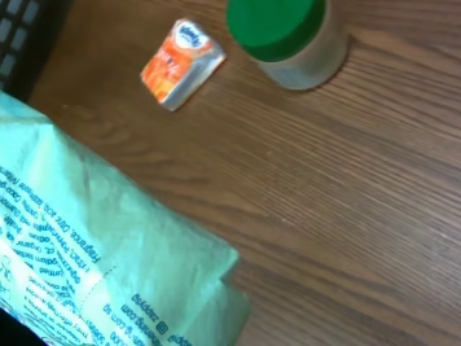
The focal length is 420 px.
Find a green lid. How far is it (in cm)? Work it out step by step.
Position in the image: (275, 7)
Endpoints: (228, 21), (321, 21)
Apparent span = 321 − 228 = 93 px
Physical span ≈ 6.3 cm
Distance from the camera = focal length × physical span ÷ apparent span = 420 × 6.3 ÷ 93 = 28.5 cm
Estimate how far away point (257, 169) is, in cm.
36.2
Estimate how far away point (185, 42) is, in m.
0.39
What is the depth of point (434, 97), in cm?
29.0
